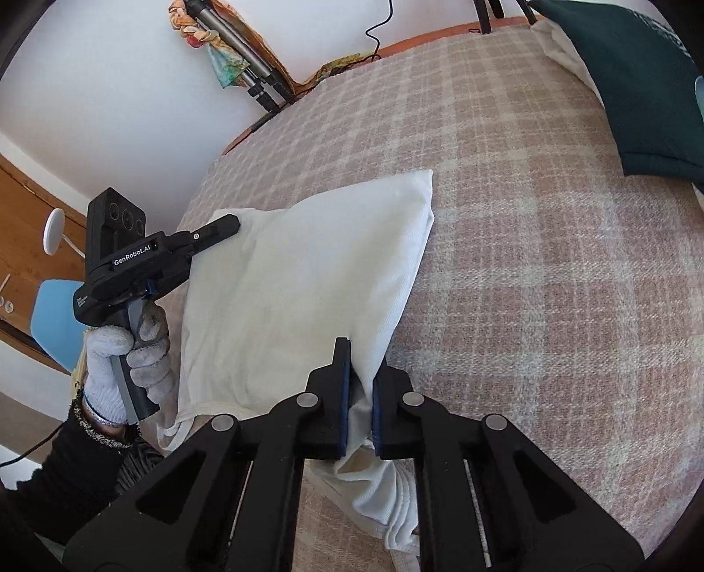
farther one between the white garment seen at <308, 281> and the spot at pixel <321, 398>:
white garment seen at <308, 281>
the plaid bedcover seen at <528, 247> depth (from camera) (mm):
109
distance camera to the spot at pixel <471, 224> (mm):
131
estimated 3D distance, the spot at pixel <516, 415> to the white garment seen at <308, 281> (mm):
131
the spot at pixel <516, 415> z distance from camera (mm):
84
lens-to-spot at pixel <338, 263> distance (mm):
154
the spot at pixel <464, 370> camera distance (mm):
105
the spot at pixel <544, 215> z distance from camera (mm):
108
